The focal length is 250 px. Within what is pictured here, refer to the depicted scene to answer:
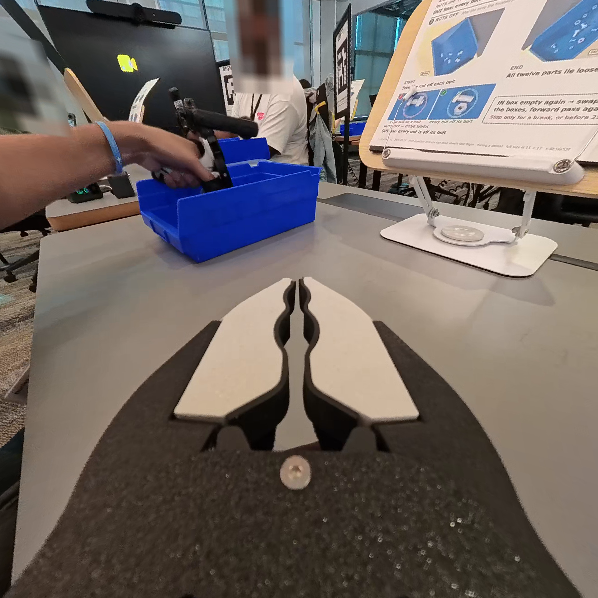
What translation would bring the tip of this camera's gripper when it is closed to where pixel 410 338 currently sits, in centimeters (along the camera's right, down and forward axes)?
(11.1, 4.8, 10.3)

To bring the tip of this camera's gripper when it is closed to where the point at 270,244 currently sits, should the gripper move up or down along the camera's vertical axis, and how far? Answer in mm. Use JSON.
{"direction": "up", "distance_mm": 89}

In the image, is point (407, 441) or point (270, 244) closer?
point (407, 441)

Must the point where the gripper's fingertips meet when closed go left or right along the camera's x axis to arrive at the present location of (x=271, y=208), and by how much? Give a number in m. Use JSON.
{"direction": "left", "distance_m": 0.048}

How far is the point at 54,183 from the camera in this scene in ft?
1.046

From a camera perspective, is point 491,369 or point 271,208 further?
point 271,208

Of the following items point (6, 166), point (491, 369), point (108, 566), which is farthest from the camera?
point (6, 166)

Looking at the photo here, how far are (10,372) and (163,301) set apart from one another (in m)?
1.488

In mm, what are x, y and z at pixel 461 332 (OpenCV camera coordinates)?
(161, 33, 249)

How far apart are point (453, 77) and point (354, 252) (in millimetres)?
245

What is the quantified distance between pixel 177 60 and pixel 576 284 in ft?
14.461

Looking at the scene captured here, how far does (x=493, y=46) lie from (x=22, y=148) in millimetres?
556

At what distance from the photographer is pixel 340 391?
0.227 ft

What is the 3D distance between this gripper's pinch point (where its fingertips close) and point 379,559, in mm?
116

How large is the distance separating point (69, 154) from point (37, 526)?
38.7cm

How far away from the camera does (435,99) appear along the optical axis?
1.073 feet

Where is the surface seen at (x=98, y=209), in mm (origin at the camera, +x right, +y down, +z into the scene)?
(-491, -219, 613)

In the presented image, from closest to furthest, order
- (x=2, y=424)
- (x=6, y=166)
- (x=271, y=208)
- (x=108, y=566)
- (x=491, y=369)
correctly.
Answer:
(x=108, y=566)
(x=491, y=369)
(x=6, y=166)
(x=271, y=208)
(x=2, y=424)

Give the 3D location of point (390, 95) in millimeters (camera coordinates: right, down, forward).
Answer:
(136, -304, 375)

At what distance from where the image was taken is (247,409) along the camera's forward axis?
0.065m

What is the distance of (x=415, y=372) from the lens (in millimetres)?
75

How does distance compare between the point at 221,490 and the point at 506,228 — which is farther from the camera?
the point at 506,228

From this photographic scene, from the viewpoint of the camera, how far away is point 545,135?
0.251 metres

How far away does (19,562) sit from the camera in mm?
131

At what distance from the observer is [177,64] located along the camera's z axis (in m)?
3.088

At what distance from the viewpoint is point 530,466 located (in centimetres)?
15.4

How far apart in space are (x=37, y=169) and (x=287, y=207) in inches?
13.32
